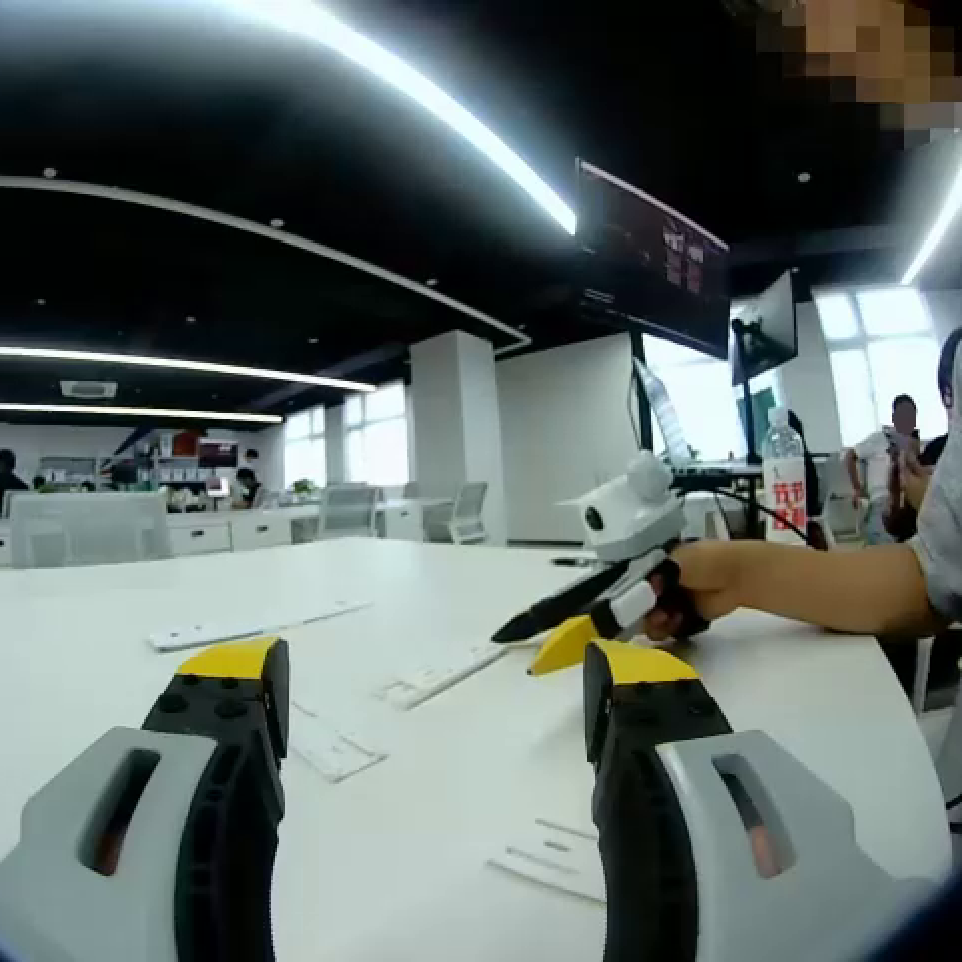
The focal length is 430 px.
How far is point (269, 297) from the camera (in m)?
3.66
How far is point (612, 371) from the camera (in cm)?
468.3
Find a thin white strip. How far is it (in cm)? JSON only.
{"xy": [265, 231], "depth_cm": 241.2}
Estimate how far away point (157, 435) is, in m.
5.70
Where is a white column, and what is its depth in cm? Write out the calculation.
Position in the image: (451, 365)
Edges: (416, 442), (500, 436)
Size in the image = sqrt((500 - 416)^2 + (442 - 436)^2) = 84 px
Physical size ≈ 100.4 cm
Distance from the camera = focal length * physical size / size in the image = 430 * 100.4 / 84 = 514.0 cm
